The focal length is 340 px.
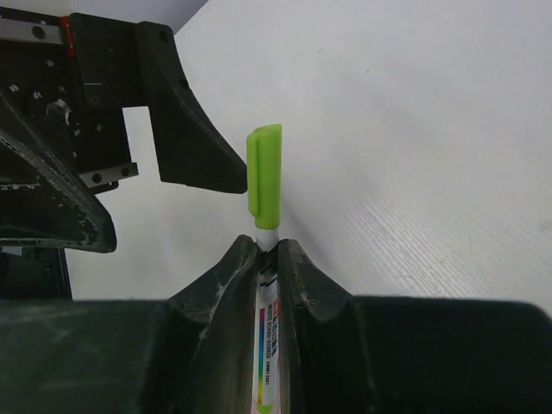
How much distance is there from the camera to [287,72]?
1.366 ft

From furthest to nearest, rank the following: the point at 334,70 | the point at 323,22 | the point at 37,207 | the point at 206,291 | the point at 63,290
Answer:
1. the point at 63,290
2. the point at 323,22
3. the point at 334,70
4. the point at 37,207
5. the point at 206,291

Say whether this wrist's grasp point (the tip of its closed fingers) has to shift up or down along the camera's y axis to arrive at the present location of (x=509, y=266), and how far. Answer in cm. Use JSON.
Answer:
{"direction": "down", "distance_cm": 2.6}

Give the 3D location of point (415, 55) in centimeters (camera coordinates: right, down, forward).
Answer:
(14.3, -15.0, 33.9)

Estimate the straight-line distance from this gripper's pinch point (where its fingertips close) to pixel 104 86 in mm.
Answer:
134

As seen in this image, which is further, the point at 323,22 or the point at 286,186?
the point at 323,22

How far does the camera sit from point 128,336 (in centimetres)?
3.1

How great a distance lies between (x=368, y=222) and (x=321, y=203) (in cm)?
5.0

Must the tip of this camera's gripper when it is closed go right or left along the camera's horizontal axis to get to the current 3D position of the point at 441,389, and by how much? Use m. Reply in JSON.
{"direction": "right", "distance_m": 0.017}

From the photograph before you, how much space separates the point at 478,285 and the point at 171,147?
23.4 centimetres

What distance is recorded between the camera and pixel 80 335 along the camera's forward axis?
1.22 inches

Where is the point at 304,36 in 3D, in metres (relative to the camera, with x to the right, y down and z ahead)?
(0.038, -0.212, 0.426)

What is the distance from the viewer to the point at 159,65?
19.7 centimetres

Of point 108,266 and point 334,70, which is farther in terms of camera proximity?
point 108,266

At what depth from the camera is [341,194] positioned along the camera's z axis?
1.053 feet

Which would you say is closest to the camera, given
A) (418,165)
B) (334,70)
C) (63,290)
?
(418,165)

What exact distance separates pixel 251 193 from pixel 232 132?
30.4 centimetres

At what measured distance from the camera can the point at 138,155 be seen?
50.1cm

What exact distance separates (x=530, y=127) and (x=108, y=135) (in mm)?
311

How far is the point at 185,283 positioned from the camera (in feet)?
1.214

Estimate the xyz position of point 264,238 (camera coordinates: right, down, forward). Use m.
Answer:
(-0.004, 0.014, 0.139)

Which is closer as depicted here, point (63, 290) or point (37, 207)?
point (37, 207)

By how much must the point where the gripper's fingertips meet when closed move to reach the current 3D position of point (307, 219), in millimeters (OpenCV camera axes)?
(35, -4, 179)

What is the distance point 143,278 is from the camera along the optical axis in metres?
0.404

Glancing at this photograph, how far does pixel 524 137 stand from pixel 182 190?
35.6 cm

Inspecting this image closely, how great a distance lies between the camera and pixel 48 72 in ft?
0.588

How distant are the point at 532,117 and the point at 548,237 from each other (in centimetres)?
9.9
